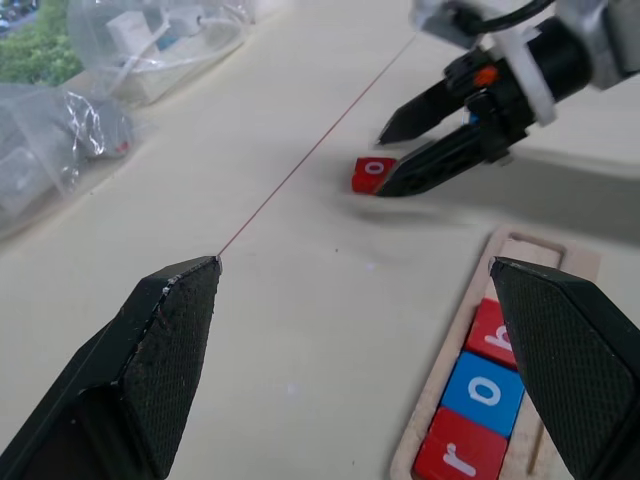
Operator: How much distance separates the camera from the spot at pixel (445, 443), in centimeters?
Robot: 16.7 centimetres
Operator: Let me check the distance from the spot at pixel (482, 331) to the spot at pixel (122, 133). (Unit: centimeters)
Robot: 35.6 centimetres
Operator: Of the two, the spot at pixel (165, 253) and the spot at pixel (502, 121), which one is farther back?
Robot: the spot at pixel (165, 253)
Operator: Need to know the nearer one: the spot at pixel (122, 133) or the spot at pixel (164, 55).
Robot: the spot at pixel (122, 133)
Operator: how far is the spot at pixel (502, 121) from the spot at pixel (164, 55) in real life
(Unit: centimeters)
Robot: 37.5 centimetres
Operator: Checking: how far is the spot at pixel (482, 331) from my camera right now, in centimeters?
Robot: 19.8 centimetres
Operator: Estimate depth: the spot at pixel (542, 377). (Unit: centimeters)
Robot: 7.9 centimetres
